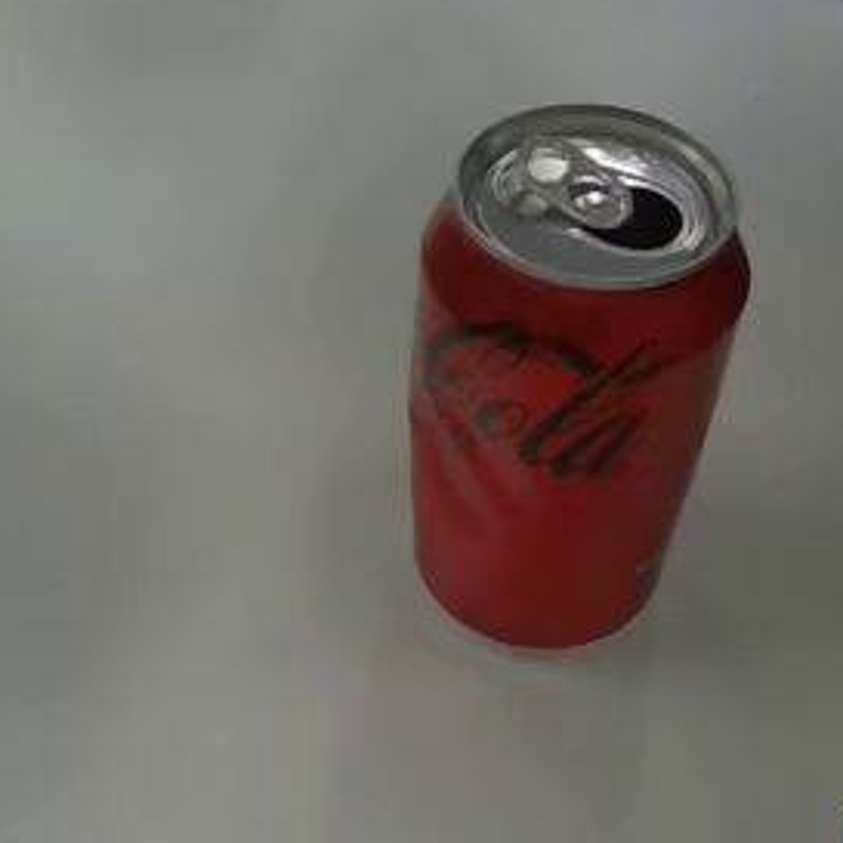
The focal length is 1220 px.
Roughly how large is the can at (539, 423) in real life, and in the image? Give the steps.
Physical size ≈ 13.0 cm
Edges: (479, 634), (630, 112)
Size in pixels = √((630 - 479)² + (634 - 112)²) = 543 px
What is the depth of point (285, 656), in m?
0.31
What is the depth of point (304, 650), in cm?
31.1
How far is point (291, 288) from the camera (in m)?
0.40
